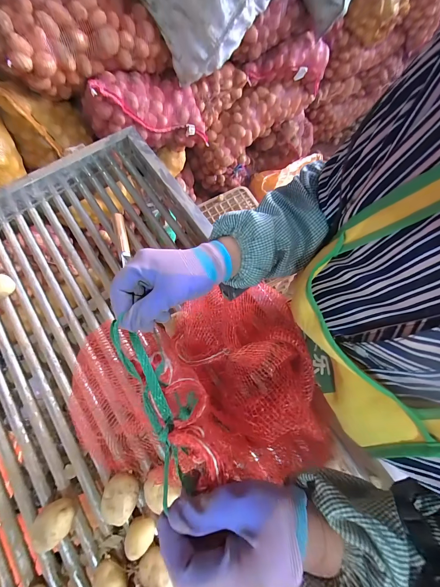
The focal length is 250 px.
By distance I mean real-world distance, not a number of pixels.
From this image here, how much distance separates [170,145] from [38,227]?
68.0cm

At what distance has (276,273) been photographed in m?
0.32

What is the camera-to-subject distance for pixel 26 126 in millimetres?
823

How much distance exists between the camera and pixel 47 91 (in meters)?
0.81

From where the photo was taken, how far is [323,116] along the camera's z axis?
152.4 centimetres

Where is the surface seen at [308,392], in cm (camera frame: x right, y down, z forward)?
(11.2, 12.6, 31.6)

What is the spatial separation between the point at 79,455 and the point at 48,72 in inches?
40.45

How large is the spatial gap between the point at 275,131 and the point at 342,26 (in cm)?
48.9

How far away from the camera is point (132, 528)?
1.205 feet

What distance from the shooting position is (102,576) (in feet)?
1.14

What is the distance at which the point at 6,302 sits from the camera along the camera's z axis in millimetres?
503

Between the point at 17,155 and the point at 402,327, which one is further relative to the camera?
the point at 17,155

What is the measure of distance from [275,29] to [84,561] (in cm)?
160.2

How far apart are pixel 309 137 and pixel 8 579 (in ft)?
6.55

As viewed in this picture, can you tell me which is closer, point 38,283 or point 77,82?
point 38,283

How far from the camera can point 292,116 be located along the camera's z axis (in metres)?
1.30

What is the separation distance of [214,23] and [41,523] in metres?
1.26

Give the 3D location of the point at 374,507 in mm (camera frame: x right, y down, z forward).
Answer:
(132, 183, 213)

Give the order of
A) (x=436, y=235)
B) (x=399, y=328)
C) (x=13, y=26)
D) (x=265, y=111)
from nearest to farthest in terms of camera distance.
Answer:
(x=436, y=235) < (x=399, y=328) < (x=13, y=26) < (x=265, y=111)

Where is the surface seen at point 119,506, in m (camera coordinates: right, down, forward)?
(-0.147, 0.310, 0.363)

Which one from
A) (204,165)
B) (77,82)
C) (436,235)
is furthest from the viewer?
(204,165)

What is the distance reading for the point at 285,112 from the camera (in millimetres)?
1246

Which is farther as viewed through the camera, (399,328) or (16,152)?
(16,152)
